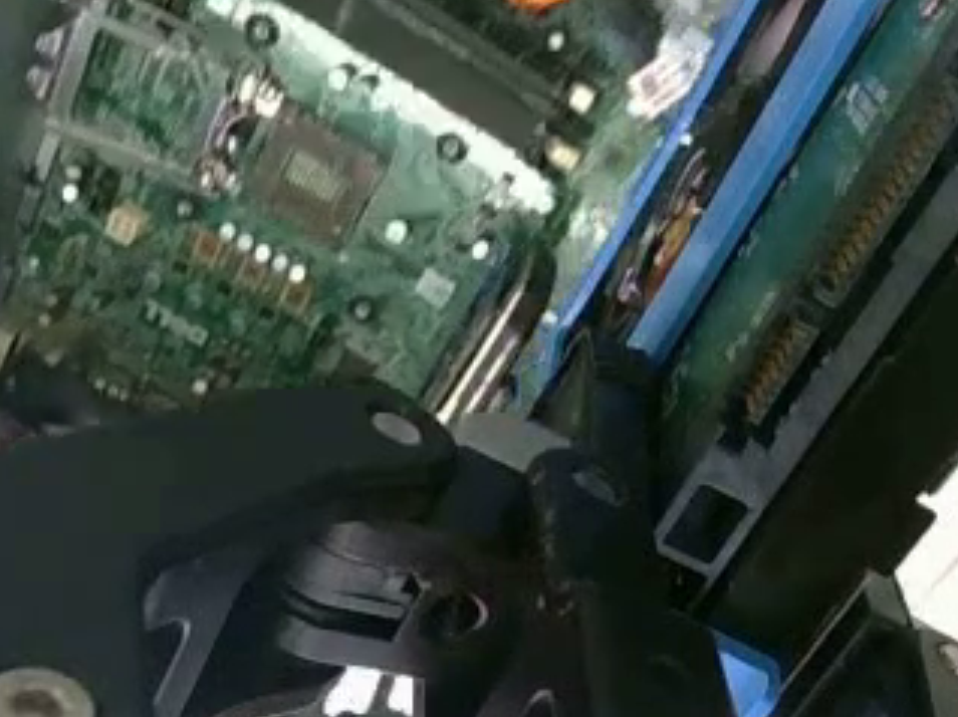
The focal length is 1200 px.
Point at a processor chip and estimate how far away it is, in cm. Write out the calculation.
Location: (317, 179)
Endpoints: (262, 150), (362, 206)
Apparent span = √((362 − 262)² + (206 − 150)²) = 115 px
Physical span ≈ 4.0 cm
Distance = focal length × physical span / apparent span = 1200 × 4.0 / 115 = 41.7 cm
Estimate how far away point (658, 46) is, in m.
0.347
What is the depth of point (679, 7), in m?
0.348
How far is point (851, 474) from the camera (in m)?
0.129
